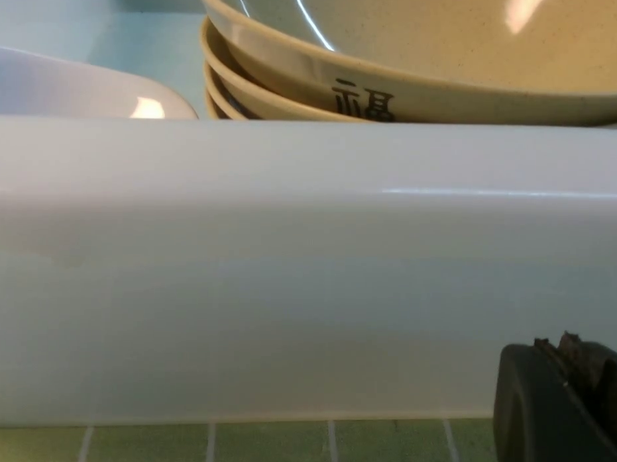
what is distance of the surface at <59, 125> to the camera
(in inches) Roughly 5.8 inches.
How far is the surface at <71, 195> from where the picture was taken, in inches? It's 5.1 inches away.
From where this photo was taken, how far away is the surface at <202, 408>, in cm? Its depth is about 22.1 centimetres.
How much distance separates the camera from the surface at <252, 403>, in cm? It's roughly 21.8 centimetres from the lens.
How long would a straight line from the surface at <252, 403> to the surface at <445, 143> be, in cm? Just about 12.3 centimetres.
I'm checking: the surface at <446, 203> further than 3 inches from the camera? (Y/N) Y
